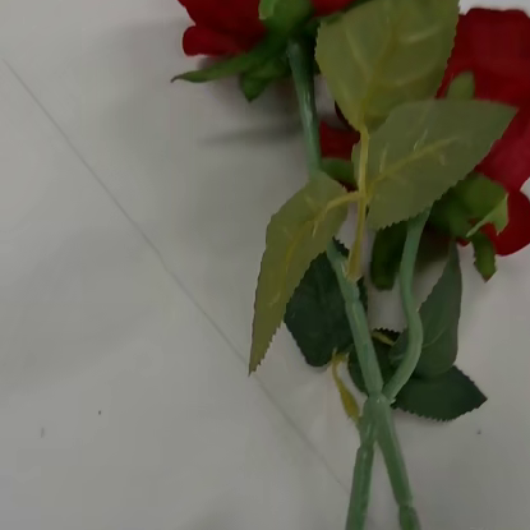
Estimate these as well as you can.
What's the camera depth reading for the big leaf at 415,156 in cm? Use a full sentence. The big leaf at 415,156 appears at a camera distance of 14.6 centimeters.
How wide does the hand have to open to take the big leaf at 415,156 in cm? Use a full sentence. The real width of the big leaf at 415,156 is roughly 2.8 centimeters.
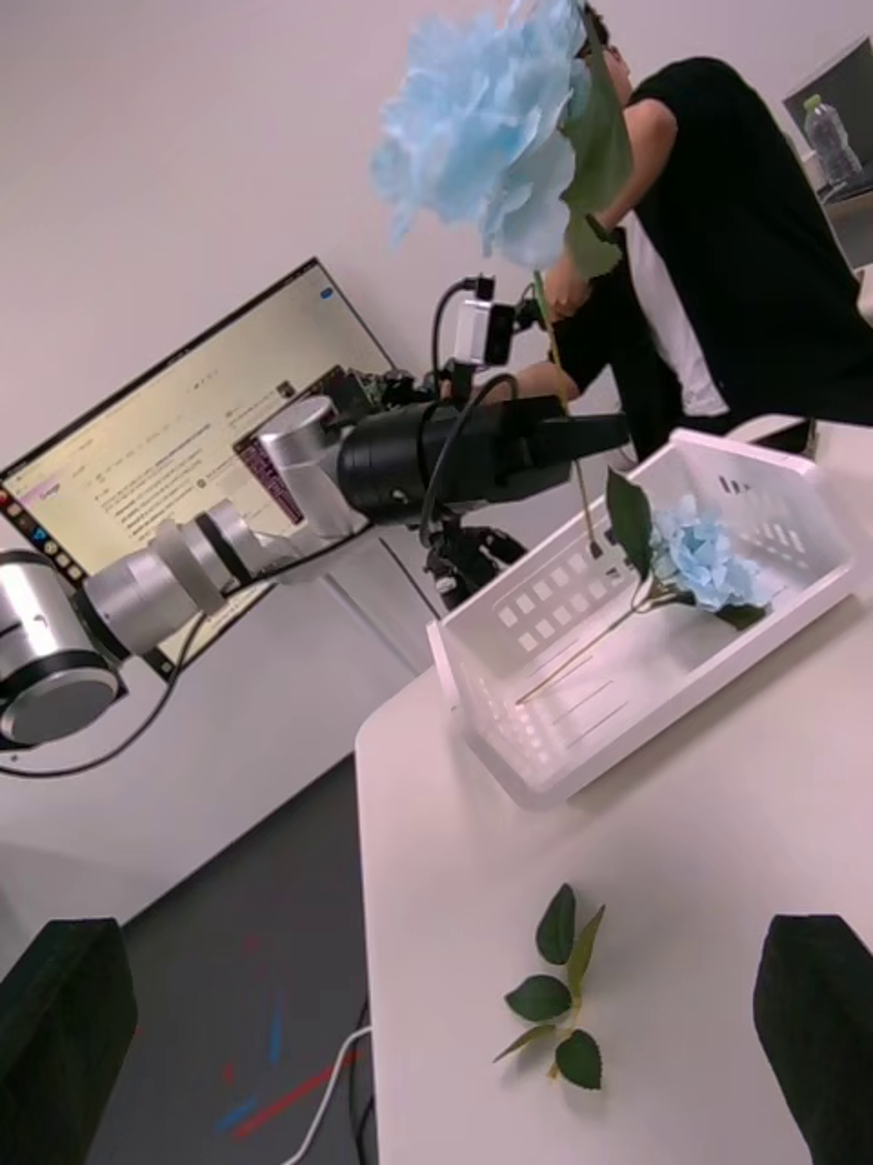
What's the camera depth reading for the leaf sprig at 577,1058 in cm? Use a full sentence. The leaf sprig at 577,1058 appears at a camera distance of 43.6 centimeters.
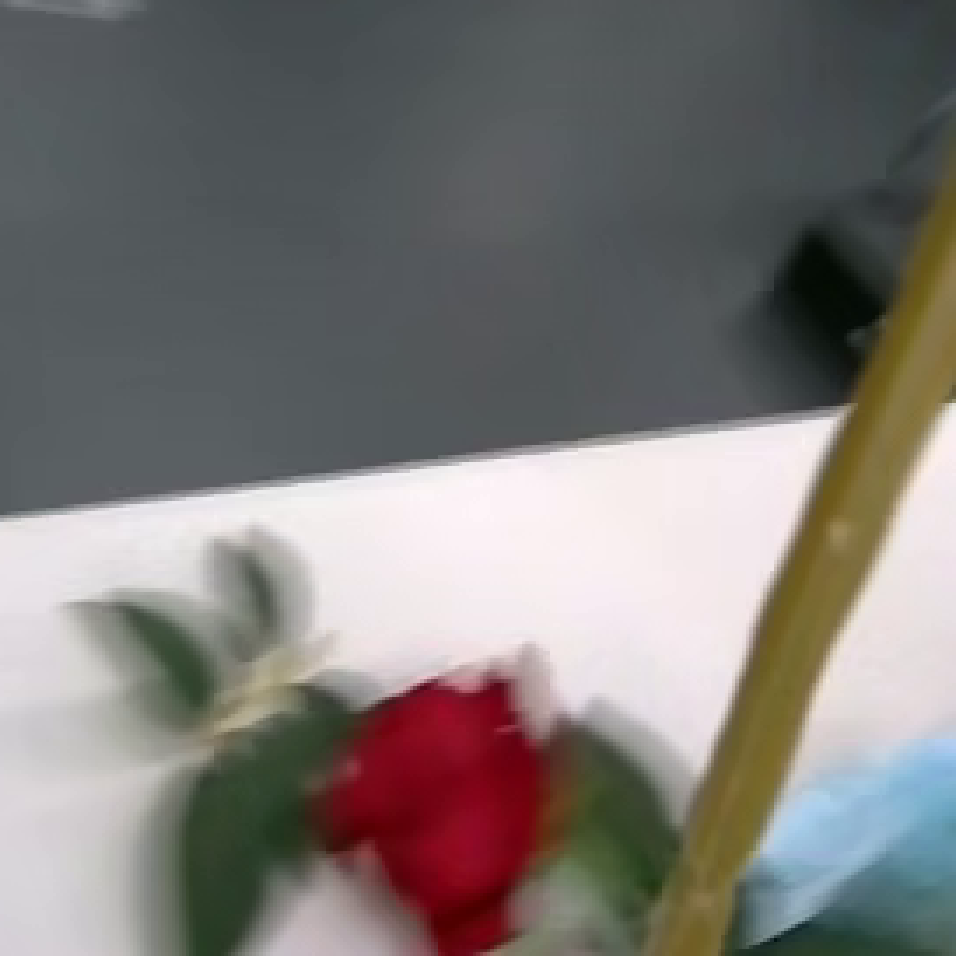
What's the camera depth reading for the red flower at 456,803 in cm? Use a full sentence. The red flower at 456,803 appears at a camera distance of 39.2 centimeters.
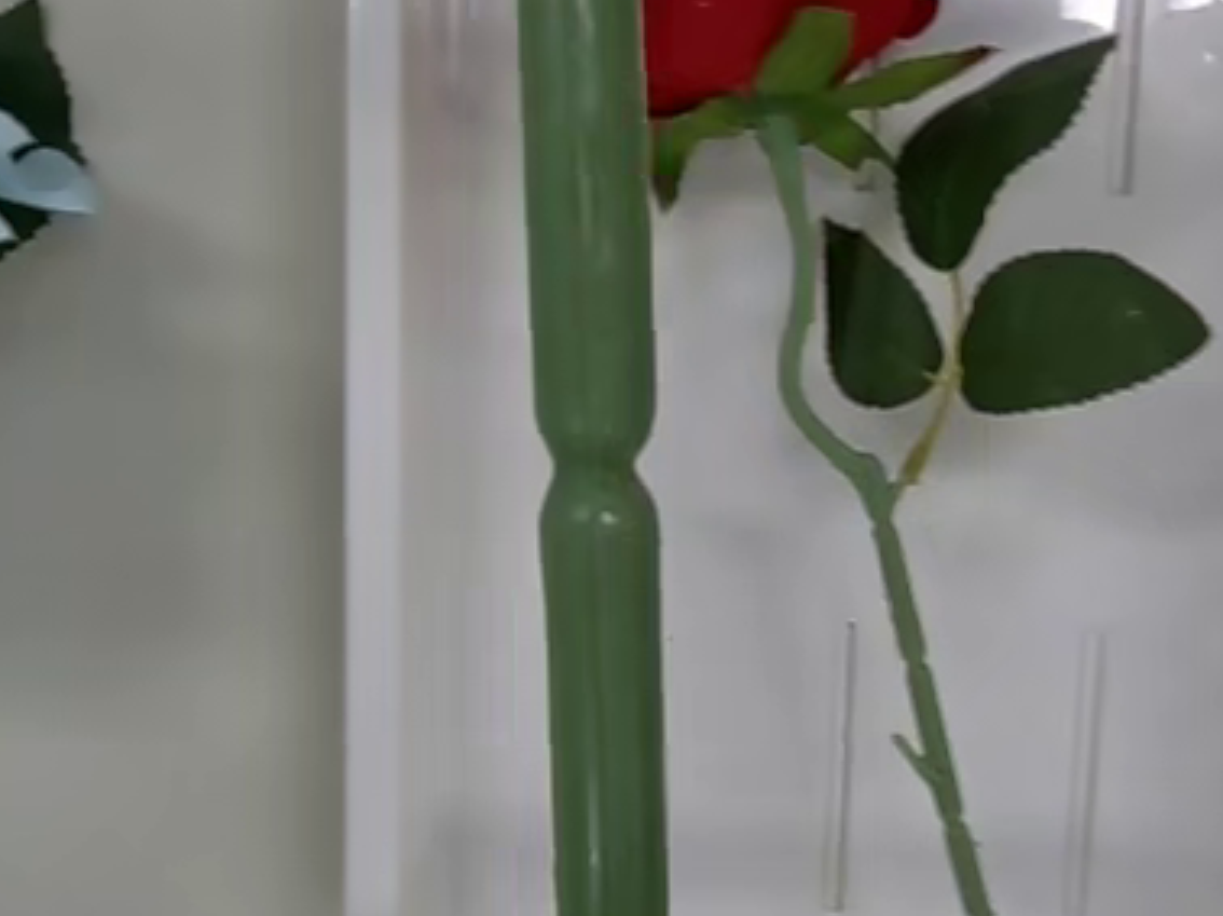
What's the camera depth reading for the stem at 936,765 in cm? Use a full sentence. The stem at 936,765 appears at a camera distance of 31.3 centimeters.
